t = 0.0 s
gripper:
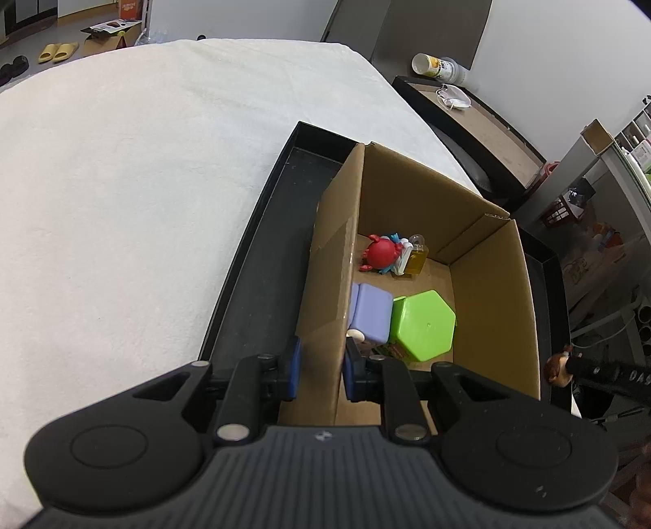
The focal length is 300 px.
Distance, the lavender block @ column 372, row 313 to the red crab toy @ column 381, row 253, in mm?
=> 65
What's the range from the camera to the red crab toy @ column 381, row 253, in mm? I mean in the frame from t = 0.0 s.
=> 241
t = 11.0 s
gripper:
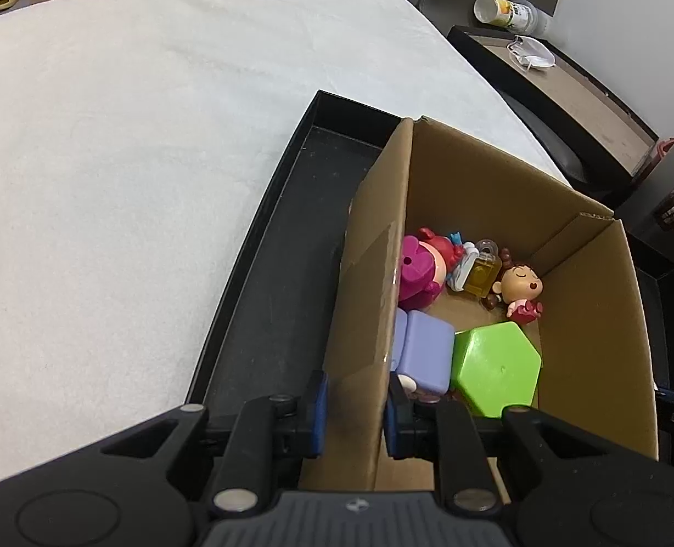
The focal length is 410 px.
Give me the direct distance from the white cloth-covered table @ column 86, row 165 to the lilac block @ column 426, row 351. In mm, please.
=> 252
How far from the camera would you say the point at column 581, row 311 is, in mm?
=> 221
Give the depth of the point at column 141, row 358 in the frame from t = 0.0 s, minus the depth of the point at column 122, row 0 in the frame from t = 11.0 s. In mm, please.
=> -182
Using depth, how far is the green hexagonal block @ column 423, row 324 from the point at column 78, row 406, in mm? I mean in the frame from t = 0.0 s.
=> 250
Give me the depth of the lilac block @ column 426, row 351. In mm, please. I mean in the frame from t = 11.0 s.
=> 186
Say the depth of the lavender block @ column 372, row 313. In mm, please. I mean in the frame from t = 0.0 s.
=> 194
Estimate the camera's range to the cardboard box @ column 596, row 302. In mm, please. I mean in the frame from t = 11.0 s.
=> 210
